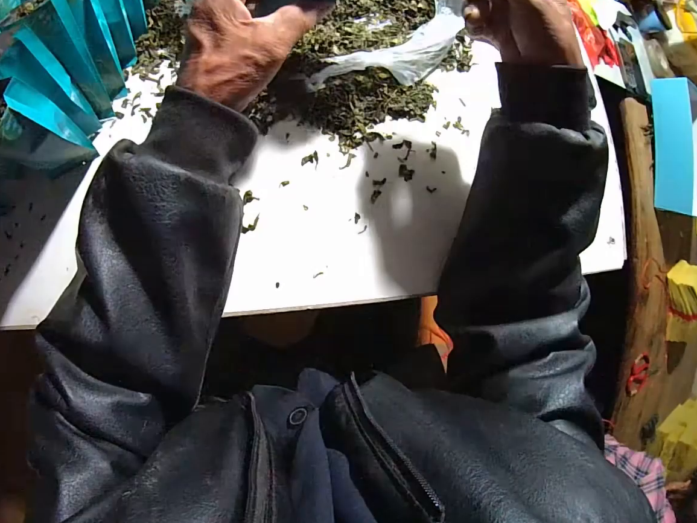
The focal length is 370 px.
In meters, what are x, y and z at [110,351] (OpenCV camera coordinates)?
(-0.143, 0.055, 0.186)

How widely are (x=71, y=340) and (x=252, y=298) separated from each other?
145 millimetres

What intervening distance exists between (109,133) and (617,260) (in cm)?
59.0

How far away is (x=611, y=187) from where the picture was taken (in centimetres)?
39.8

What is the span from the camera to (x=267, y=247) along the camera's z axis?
0.955 ft

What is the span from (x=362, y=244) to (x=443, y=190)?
3.68 inches

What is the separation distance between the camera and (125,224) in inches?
7.34

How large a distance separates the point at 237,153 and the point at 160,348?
0.430 ft

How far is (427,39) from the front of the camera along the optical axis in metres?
0.295

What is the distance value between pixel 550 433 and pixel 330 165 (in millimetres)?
265

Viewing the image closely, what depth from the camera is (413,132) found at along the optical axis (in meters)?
0.320

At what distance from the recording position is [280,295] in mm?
293

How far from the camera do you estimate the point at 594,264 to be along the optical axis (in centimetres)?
38.6

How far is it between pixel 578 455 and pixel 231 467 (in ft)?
0.722

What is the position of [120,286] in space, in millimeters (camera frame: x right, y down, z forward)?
(-134, 14, 188)

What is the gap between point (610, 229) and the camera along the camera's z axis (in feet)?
1.292

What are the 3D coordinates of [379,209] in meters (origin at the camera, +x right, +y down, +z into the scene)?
(0.026, -0.044, 0.312)

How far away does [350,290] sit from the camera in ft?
1.013
